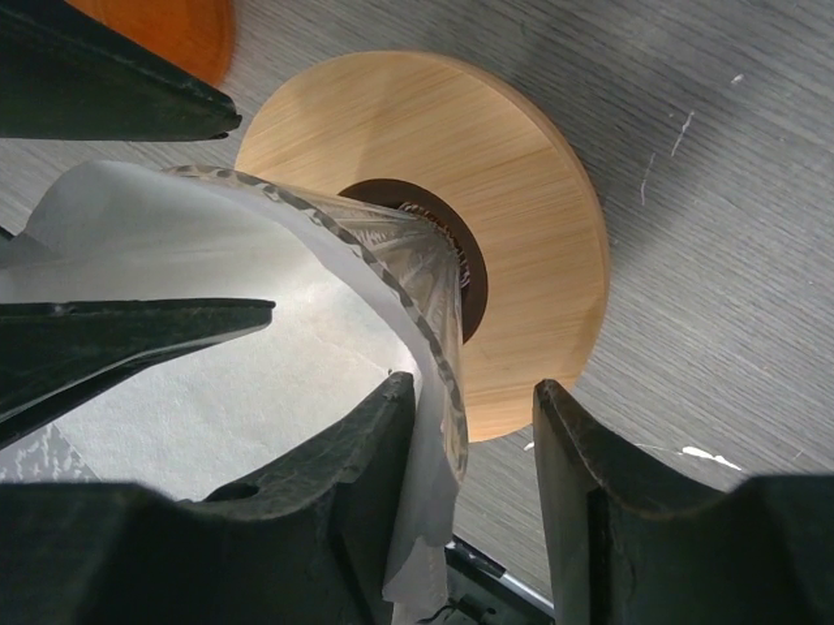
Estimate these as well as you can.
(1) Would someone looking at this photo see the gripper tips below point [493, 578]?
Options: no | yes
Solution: no
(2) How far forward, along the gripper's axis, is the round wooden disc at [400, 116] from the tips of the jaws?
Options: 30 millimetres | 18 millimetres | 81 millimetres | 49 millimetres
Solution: 49 millimetres
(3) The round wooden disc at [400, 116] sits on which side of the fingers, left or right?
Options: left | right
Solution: left
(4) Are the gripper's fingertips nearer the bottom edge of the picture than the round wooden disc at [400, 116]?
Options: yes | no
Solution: yes
